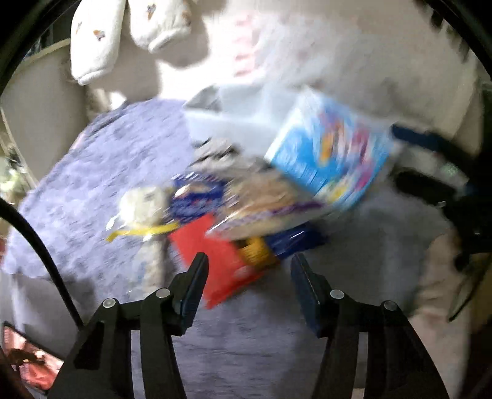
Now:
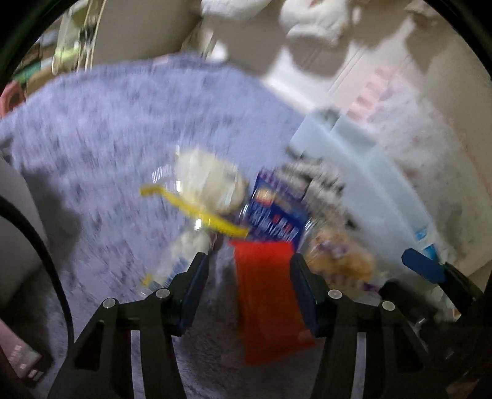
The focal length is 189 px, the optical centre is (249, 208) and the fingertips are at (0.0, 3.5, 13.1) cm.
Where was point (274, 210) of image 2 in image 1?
[192, 197]
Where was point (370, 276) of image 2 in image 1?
[301, 197]
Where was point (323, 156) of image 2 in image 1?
[212, 134]
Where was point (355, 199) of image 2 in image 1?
[258, 146]
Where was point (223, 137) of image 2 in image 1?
[145, 167]
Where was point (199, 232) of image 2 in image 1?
[151, 242]
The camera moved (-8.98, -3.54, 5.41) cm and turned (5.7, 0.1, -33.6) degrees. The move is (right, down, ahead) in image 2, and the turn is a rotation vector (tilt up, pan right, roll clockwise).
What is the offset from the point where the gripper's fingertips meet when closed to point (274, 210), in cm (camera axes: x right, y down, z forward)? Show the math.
Match in image 1: (192, 197)
Lens distortion: small
With the camera's turn undone = (192, 197) rotated by (-5.7, -0.1, 33.6) degrees = (202, 185)
Shift in x = 202 − 274 = -72 px
Pixels from centre = 202 − 249 = -47 px
Depth = (focal length × move right − pixels from centre × move ahead) ÷ shift = (189 × (-8.98) − (-47) × 5.41) ÷ (-72) = (-1697.22 − (-254.27)) ÷ (-72) = -1442.95 ÷ (-72) = 20.0 cm
Right of the camera = (x − centre x) × depth ÷ focal length = (274 − 249) × 20.0 ÷ 189 = 2.6 cm
Down from the camera = (y − centre y) × depth ÷ focal length = (210 − 208) × 20.0 ÷ 189 = 0.2 cm
Offset = (right, down, depth) − fingertips = (2.6, 0.2, 20.0) − (0.0, 3.5, 13.1) = (2.6, -3.3, 6.9) cm
Between the fingers? no
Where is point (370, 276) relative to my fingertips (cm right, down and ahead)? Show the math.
Match in image 1: (301, 197)
Lens distortion: too large to triangulate
Depth by eye ≈ 16.7 cm
Right of the camera ≈ 13.2 cm
Down from the camera ≈ 7.4 cm
Offset = (right, down, depth) − fingertips = (13.2, 7.4, 16.7) − (0.0, 3.5, 13.1) = (13.2, 3.9, 3.6) cm
Between the fingers? no
